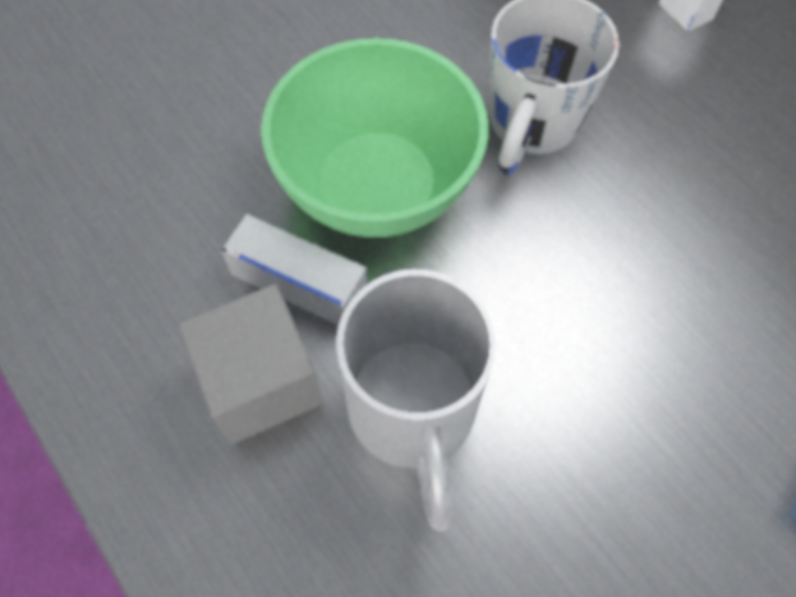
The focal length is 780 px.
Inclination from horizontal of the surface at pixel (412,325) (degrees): 90°
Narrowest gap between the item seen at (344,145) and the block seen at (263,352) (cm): 4.7 centimetres
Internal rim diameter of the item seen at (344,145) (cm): 12.2 centimetres
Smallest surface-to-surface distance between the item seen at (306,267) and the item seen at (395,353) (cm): 2.3 centimetres
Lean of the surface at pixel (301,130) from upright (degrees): 26°
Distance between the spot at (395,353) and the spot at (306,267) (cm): 7.0 centimetres
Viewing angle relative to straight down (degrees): 25°
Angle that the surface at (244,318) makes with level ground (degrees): 0°
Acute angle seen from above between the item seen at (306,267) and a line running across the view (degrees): 27°
